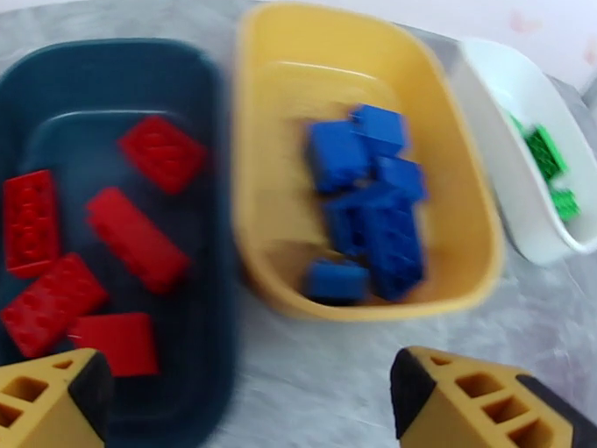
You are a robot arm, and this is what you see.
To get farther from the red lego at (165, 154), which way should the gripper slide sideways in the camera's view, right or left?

Right.

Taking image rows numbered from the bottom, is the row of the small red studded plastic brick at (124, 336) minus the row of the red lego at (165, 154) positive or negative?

Negative.

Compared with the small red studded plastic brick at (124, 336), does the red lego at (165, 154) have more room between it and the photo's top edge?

No.

